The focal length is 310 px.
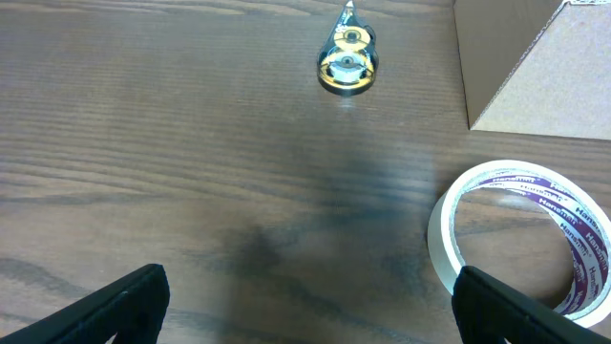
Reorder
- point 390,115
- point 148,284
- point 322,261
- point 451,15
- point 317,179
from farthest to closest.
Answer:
point 451,15 → point 390,115 → point 317,179 → point 322,261 → point 148,284

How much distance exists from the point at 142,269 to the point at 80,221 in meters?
0.152

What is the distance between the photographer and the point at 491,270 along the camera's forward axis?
17.5cm

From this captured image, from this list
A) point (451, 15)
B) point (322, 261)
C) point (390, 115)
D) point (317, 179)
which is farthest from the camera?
point (451, 15)

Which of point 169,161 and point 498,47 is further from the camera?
point 169,161

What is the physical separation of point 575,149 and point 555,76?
0.074 meters

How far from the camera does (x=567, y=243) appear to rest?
0.589ft

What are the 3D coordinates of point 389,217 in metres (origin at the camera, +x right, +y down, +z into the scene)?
(0.050, 0.028, 0.192)

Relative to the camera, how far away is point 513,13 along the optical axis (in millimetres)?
170

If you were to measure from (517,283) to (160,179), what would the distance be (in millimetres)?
228

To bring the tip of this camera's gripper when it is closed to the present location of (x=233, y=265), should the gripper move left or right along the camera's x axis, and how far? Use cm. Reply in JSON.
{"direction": "left", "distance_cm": 4.3}

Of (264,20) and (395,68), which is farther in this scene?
(264,20)

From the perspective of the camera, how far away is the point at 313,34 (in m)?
0.266

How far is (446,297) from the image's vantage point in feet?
0.560

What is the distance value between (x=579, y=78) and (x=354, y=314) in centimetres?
17.4

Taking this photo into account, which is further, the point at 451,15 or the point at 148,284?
the point at 451,15

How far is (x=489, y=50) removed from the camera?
0.648ft

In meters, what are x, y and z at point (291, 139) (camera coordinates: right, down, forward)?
(-0.012, -0.023, 0.220)

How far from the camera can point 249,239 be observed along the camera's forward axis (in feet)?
0.623

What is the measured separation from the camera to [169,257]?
0.613ft

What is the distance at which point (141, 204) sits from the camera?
203 millimetres

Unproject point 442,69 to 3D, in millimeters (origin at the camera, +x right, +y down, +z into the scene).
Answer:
(106, -81, 243)

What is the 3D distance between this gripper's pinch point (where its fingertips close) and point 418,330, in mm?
104

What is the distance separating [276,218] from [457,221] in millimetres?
111

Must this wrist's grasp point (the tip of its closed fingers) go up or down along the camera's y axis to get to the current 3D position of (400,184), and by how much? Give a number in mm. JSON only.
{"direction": "up", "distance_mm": 26}

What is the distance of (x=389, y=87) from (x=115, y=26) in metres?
0.254

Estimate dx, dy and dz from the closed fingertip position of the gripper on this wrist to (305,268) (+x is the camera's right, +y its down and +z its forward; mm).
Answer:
(-1, 22, 85)
